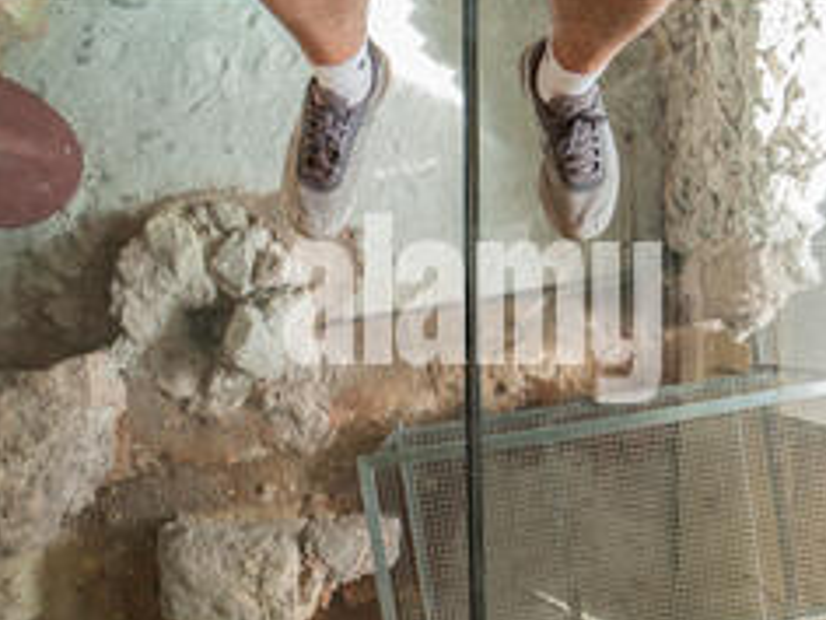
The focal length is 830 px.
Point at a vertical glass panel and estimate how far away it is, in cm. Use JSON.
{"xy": [99, 334], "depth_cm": 120.6}
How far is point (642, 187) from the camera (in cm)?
121.7
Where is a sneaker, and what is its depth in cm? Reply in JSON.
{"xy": [575, 155], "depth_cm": 108.9}
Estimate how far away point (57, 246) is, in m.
1.22
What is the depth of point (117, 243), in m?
1.23
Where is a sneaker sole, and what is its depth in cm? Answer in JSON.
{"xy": [544, 176], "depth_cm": 115.3}
